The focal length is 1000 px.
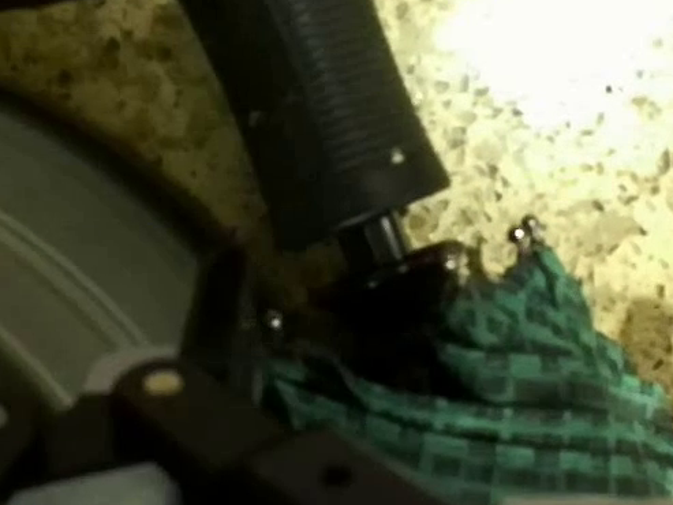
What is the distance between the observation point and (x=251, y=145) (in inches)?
6.92

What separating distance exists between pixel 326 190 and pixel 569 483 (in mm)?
63

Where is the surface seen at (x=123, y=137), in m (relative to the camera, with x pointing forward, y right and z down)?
(0.204, -0.044, -0.024)

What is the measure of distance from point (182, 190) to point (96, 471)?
0.099 meters

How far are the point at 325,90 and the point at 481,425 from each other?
0.062 m

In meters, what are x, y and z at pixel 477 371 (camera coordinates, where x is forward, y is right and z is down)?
(0.172, 0.024, 0.020)

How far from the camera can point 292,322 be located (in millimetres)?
197

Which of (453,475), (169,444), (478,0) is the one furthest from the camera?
(478,0)

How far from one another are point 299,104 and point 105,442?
0.243ft

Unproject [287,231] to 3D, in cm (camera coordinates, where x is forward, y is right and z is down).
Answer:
(17.5, -0.9, -0.4)

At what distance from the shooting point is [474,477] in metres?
0.167

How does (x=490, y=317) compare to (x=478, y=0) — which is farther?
(x=478, y=0)

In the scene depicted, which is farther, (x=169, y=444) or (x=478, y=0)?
(x=478, y=0)

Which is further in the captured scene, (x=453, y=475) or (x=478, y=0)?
(x=478, y=0)

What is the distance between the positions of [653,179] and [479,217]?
37 millimetres

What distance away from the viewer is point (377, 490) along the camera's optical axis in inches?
3.60

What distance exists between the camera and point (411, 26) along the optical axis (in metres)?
0.204

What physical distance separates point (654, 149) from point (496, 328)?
0.196ft

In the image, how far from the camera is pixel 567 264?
0.206 meters

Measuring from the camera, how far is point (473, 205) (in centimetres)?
20.5

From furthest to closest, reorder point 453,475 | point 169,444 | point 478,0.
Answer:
point 478,0, point 453,475, point 169,444

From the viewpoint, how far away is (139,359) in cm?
12.2

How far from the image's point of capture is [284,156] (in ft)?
0.561
